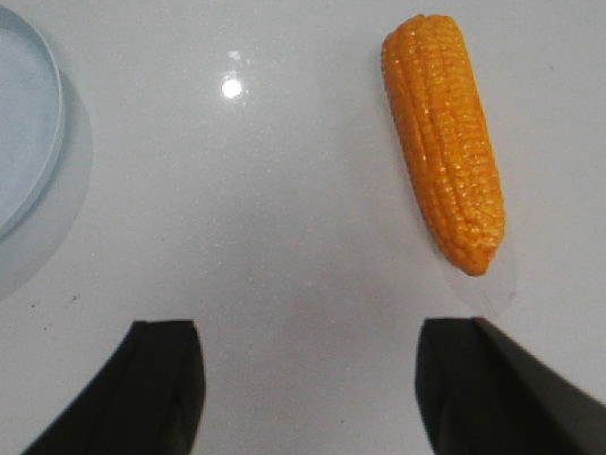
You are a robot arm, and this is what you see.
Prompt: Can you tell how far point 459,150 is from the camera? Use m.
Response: Somewhere near 0.266 m.

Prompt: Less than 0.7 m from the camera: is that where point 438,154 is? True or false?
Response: True.

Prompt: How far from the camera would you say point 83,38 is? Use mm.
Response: I'd estimate 355 mm.

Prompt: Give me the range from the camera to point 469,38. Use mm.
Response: Estimated at 329 mm.

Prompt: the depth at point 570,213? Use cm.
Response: Around 29.5 cm.

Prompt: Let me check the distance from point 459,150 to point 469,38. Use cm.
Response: Estimated: 10.0 cm.

